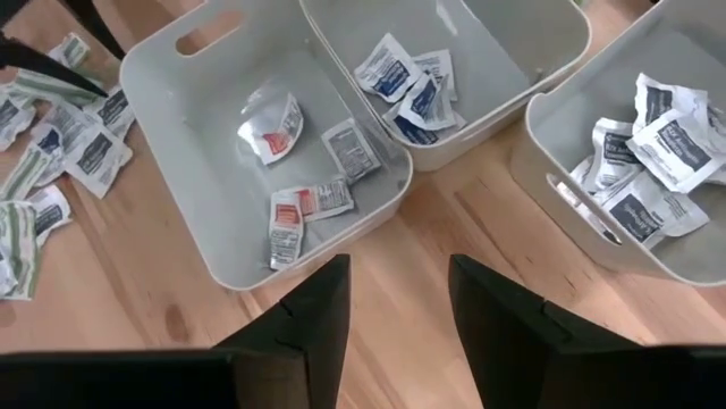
Suppose the white printed packet located at <286, 214> leans over sideways onto the green-striped packet located at <36, 159>. Which side of the white printed packet located at <286, 214> should be propped, left or right, camera's view?
A. left
B. right
A. left
If the white printed packet located at <286, 214> were mistakenly moved to exactly where the green-striped packet located at <36, 159> is, would it shift to the left or right?
A. left
B. right
A. left
